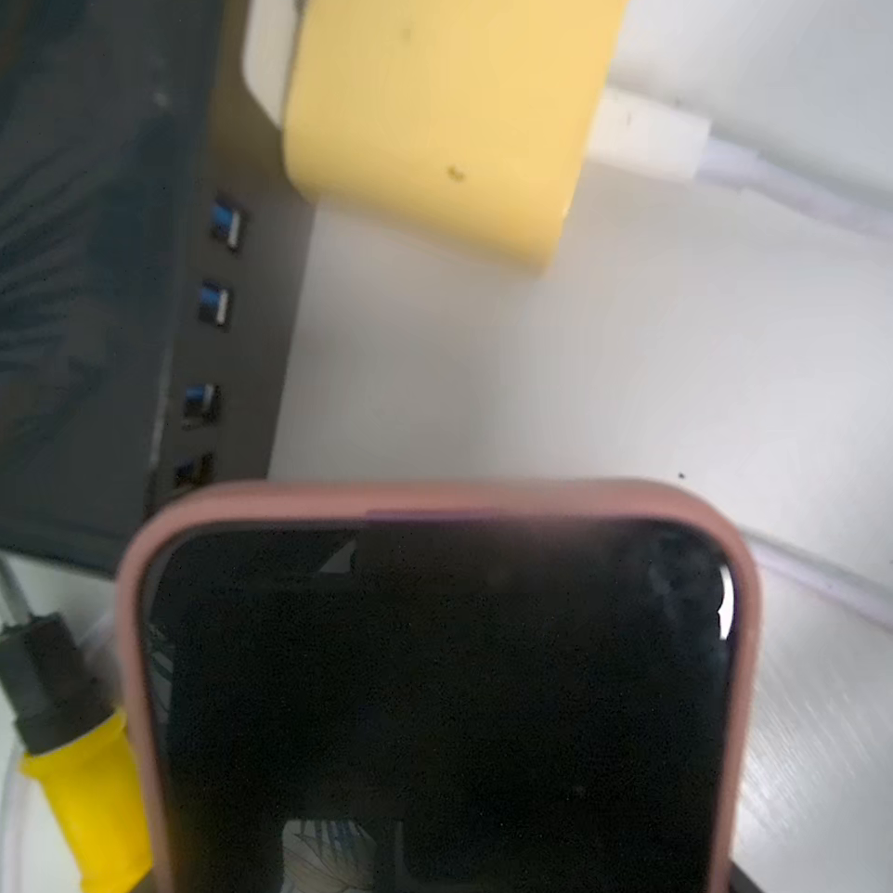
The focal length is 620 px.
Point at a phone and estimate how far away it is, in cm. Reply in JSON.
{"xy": [436, 682], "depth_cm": 7.5}
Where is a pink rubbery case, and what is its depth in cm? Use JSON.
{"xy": [220, 505], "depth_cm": 7.0}
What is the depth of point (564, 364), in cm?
11.5
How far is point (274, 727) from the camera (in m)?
0.077
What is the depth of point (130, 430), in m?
0.073
